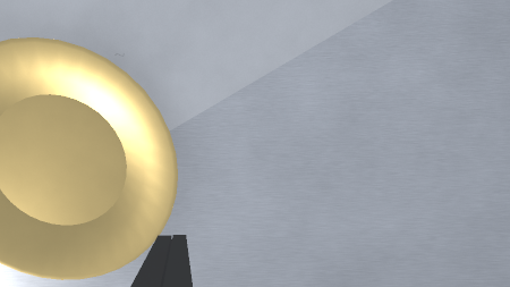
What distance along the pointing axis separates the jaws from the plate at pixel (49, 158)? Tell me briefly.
Close to 12.7 centimetres.
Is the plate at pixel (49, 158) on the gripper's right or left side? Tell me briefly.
Left, no doubt.
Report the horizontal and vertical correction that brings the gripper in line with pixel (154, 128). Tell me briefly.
Move 2.3 centimetres to the left and 1.0 centimetres up.
